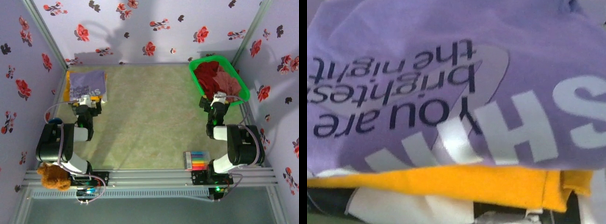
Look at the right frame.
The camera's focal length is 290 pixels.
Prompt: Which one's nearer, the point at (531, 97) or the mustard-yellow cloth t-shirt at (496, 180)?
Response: the point at (531, 97)

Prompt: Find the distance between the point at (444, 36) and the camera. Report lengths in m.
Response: 0.165 m

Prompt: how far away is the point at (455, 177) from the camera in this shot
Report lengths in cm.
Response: 15.3 cm

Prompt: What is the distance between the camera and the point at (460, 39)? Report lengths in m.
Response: 0.158 m

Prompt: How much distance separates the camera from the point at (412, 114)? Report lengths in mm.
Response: 127 mm

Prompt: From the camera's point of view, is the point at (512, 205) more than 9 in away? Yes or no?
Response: no

